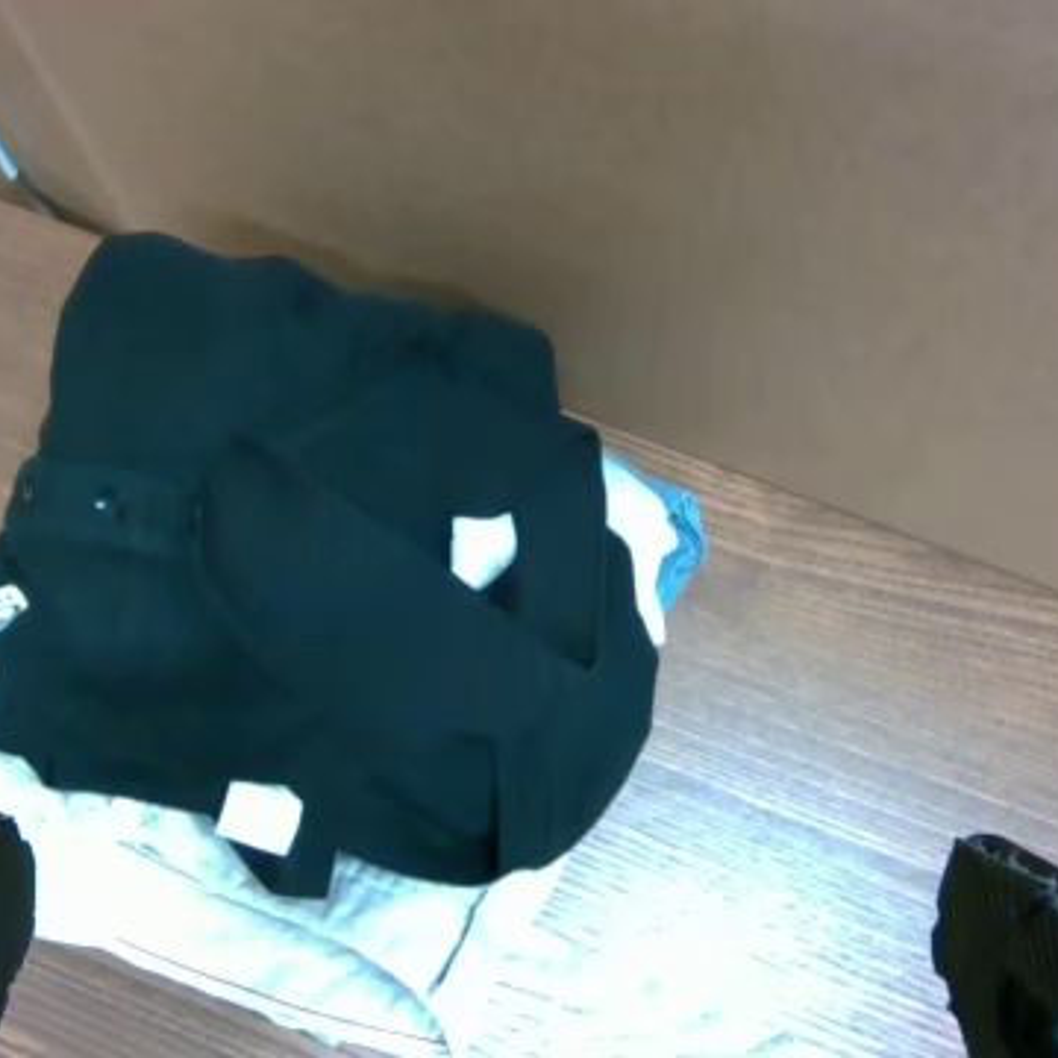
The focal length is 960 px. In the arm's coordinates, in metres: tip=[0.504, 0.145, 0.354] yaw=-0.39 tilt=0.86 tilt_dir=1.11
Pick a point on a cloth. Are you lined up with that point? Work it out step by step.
Cloth: pixel (365, 968)
Going straight down, the gripper lands at: (422, 917)
Error right in the picture ≈ -0.020 m
Error up in the picture ≈ -0.018 m
Picture right, in the arm's axes = (cos(yaw), sin(yaw)) = (cos(-0.39), sin(-0.39)) = (0.925, -0.380)
Picture up, in the arm's axes = (-sin(yaw), cos(yaw)) = (0.380, 0.925)
Move = error right × picture right + error up × picture up = -0.020 × (0.925, -0.380) + (-0.018) × (0.380, 0.925) = (-0.025, -0.009) m
Target = tip + move = (0.504, 0.145) + (-0.025, -0.009) = (0.479, 0.136) m
Length of the move = √((-0.025)² + (-0.009)²) = 0.027 m
Lined up (within 0.02 m)? 0.027 ≥ 0.02, so no
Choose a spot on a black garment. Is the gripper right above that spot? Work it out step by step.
Black garment: pixel (248, 642)
Going straight down, the gripper lands at: (422, 917)
Error right in the picture ≈ -0.062 m
Error up in the picture ≈ 0.085 m
Picture right, in the arm's axes = (cos(yaw), sin(yaw)) = (cos(-0.39), sin(-0.39)) = (0.925, -0.380)
Picture up, in the arm's axes = (-sin(yaw), cos(yaw)) = (0.380, 0.925)
Move = error right × picture right + error up × picture up = -0.062 × (0.925, -0.380) + 0.085 × (0.380, 0.925) = (-0.025, 0.102) m
Target = tip + move = (0.504, 0.145) + (-0.025, 0.102) = (0.479, 0.247) m
Length of the move = √((-0.025)² + 0.102²) = 0.105 m
Lined up (within 0.02 m)? 0.105 ≥ 0.02, so no
